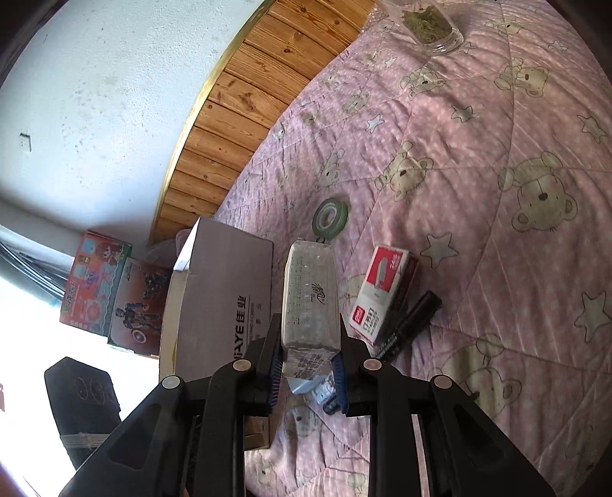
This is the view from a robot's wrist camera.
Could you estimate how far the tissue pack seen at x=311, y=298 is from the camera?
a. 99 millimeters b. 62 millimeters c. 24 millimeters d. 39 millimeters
a

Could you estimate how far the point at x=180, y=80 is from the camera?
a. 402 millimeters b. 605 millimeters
a

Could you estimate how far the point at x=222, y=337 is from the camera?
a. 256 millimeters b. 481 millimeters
a

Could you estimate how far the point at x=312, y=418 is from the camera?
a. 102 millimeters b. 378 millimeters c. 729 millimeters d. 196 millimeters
d

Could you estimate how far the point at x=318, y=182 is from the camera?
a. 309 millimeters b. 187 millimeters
a

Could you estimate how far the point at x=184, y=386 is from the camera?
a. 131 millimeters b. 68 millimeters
b

